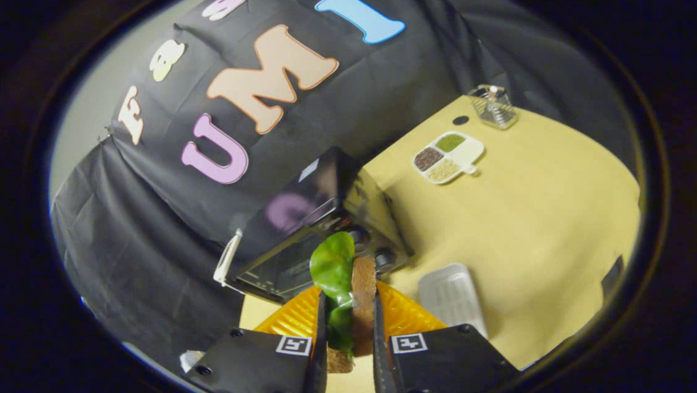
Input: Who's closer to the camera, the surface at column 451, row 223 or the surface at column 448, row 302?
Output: The surface at column 448, row 302
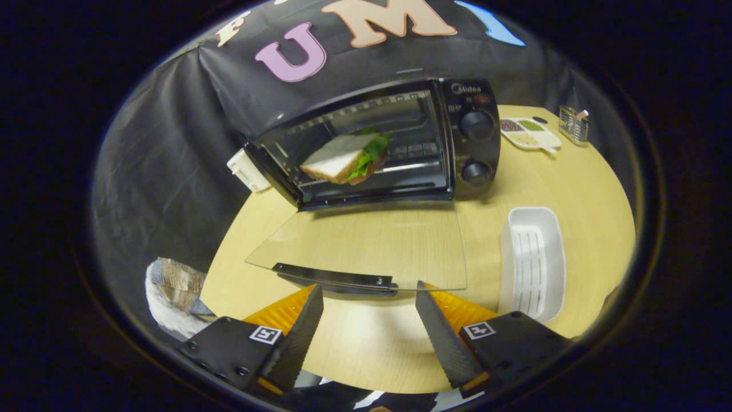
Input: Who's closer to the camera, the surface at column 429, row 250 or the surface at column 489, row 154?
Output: The surface at column 489, row 154
